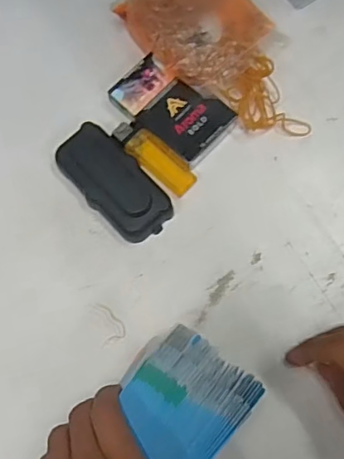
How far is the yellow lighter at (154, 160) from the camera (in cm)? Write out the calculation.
Edge pixels: (118, 126), (191, 188)
Physical size ≈ 8.2 cm
Size in the image = sqrt((191 - 118)^2 + (188 - 126)^2) = 96 px
Focal length ≈ 510 px
Distance = focal length * physical size / size in the image = 510 * 8.2 / 96 = 43.6 cm
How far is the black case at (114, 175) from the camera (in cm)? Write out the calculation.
Edge pixels: (71, 135), (159, 233)
Physical size ≈ 11.0 cm
Size in the image = sqrt((159 - 71)^2 + (233 - 135)^2) = 132 px
Distance = focal length * physical size / size in the image = 510 * 11.0 / 132 = 42.5 cm
